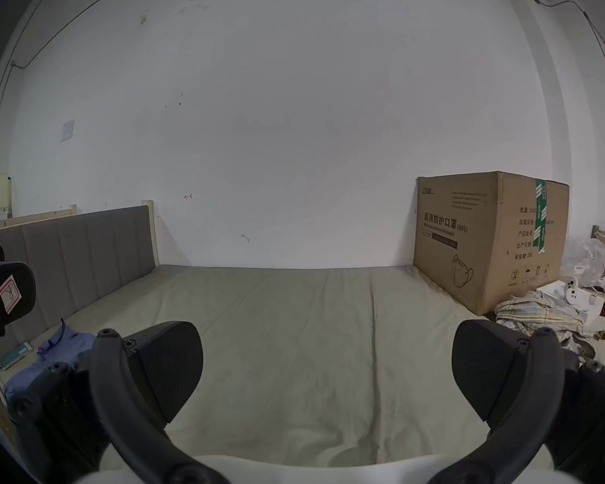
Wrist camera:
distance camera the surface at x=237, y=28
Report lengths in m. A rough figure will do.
0.88 m
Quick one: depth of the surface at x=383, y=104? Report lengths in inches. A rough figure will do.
38 in
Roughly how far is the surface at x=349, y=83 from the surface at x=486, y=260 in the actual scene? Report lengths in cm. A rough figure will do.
105 cm
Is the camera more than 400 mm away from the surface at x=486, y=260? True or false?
true
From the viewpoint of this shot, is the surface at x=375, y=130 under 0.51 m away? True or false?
false
